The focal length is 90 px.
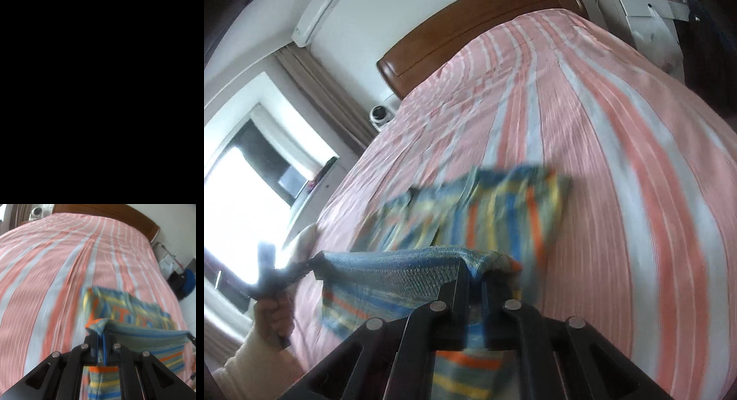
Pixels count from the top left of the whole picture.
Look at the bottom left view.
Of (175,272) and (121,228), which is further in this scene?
(175,272)

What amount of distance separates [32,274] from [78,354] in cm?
28.7

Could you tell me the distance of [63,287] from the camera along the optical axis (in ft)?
0.836

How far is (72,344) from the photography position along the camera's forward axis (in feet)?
0.599

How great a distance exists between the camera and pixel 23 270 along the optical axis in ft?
0.743

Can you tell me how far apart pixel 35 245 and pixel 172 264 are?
1.893 m

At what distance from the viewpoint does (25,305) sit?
18.3 cm

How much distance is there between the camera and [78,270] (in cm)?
31.6

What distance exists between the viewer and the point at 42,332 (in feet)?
0.567

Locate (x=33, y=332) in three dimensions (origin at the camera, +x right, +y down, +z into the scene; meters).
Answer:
(-0.143, 0.067, 0.164)

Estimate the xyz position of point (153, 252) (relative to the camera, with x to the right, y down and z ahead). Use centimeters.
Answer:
(106.3, -96.7, 136.4)

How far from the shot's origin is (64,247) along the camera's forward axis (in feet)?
1.243

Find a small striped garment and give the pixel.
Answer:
[138, 312]

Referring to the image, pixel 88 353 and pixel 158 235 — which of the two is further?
pixel 158 235

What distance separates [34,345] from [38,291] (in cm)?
14.0

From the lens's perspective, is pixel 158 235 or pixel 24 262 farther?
pixel 158 235

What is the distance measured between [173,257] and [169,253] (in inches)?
4.36

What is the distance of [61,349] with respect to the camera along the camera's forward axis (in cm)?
17.0
